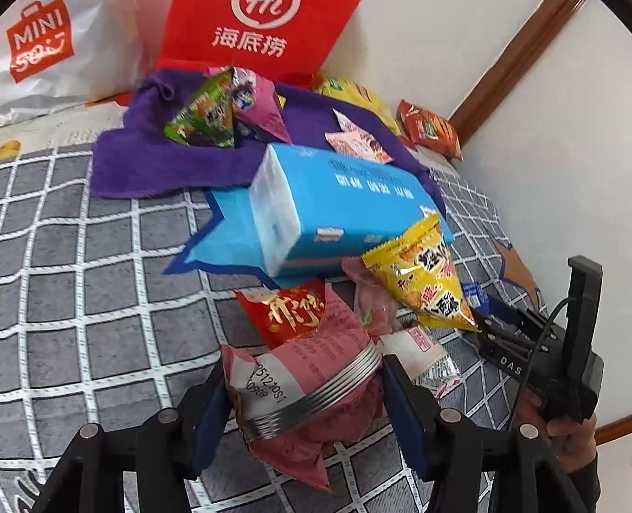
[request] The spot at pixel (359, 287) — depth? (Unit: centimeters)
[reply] 18.8 cm, roughly.
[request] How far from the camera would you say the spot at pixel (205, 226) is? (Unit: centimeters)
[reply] Estimated at 19.5 cm.
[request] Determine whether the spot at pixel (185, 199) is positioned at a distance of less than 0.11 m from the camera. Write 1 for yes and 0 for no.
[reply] 0
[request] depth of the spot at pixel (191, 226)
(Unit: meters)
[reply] Maybe 0.188 m.
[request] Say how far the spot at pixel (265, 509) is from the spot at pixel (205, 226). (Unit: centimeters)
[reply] roughly 18.4 cm
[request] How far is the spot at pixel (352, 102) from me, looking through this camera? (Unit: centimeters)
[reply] Maybe 42.3 cm.
